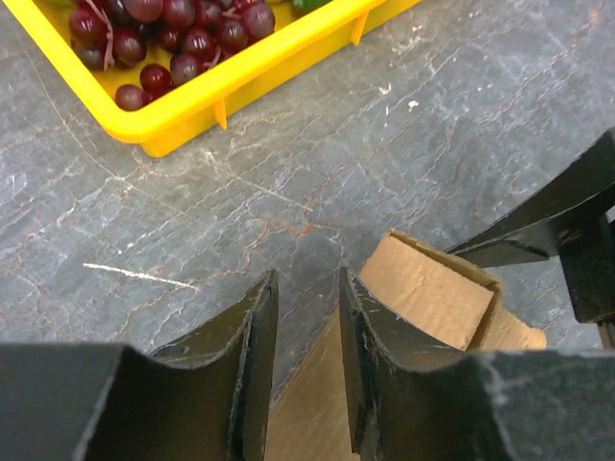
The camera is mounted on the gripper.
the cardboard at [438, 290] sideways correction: Right: 5.2 cm
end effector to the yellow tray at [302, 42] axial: 14.5 cm
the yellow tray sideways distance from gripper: Left: 0.3 cm
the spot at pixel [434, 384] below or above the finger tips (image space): Below
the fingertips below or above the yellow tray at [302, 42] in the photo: Below
